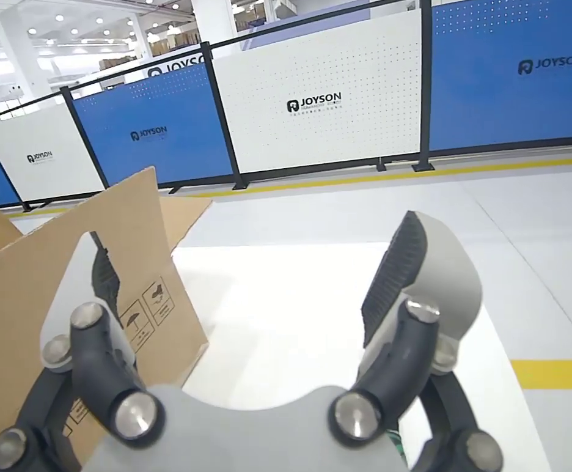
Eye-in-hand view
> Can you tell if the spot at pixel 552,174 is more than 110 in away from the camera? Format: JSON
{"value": false}
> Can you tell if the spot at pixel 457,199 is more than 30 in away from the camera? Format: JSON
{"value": true}
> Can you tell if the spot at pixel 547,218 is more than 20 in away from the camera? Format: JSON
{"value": true}
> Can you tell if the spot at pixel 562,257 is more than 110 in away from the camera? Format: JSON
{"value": false}
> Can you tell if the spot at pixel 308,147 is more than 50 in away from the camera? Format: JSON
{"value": true}
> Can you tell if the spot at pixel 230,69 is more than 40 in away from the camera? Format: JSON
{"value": true}
